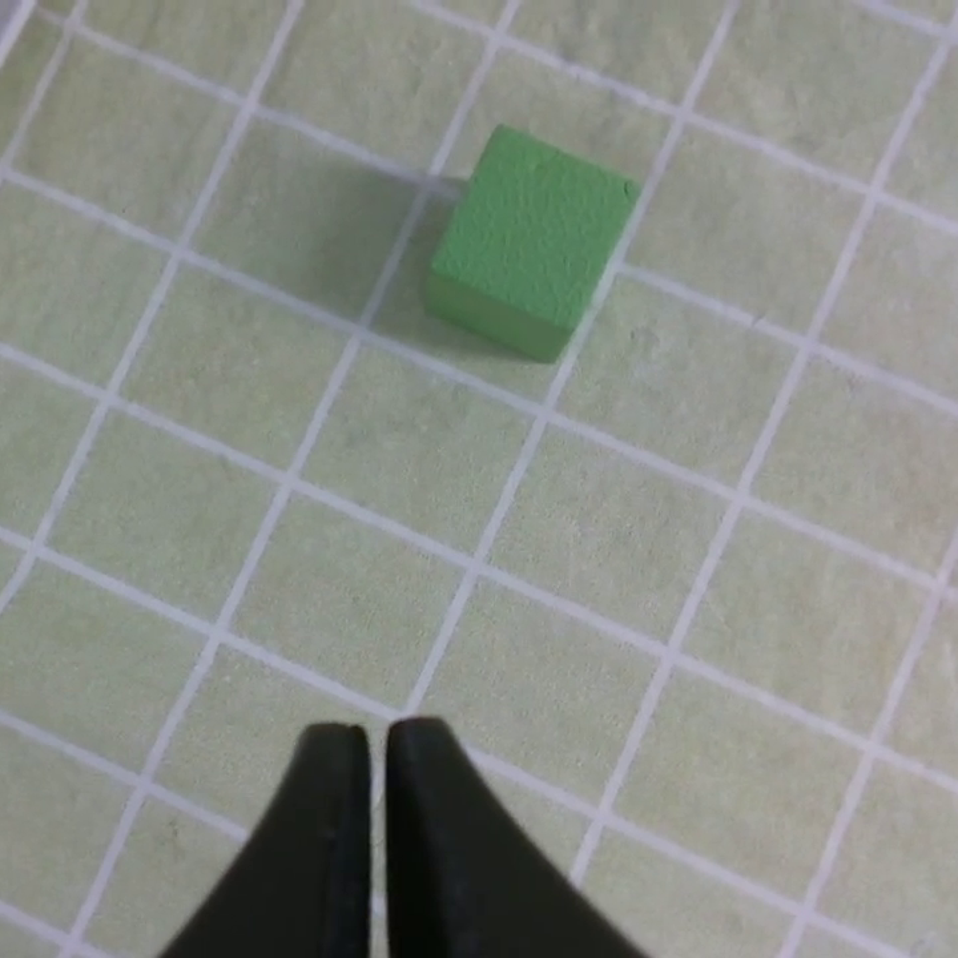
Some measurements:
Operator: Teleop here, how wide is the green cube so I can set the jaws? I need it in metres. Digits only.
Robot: 0.034
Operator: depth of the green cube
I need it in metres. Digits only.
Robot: 0.262
